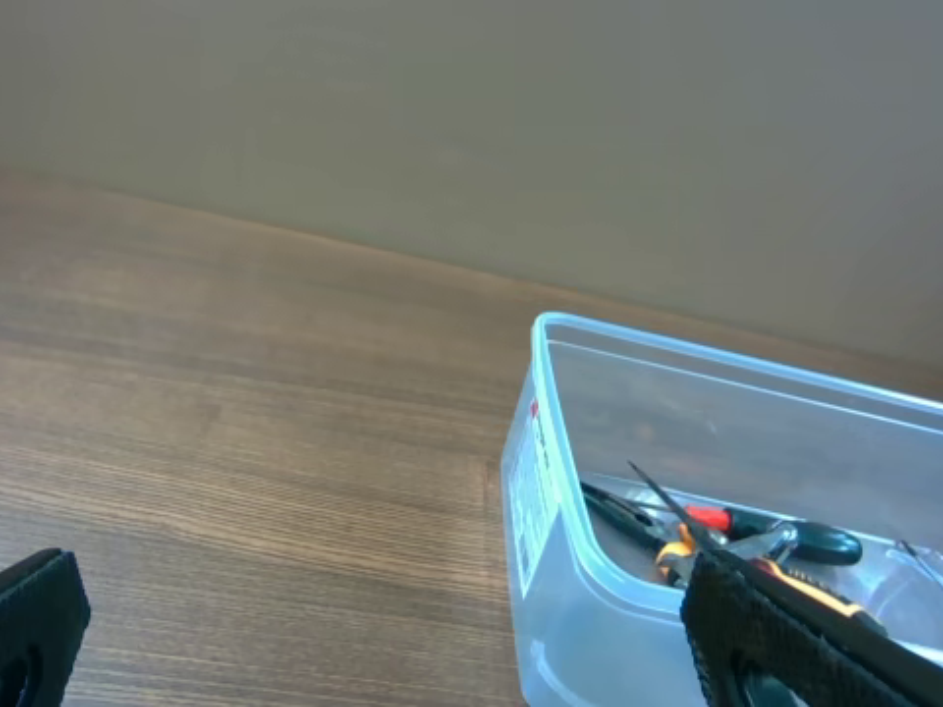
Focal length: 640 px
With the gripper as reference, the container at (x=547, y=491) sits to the right.
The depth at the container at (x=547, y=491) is 25.8 cm.
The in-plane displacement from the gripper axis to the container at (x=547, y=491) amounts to 6.4 cm to the right and 9.1 cm down.
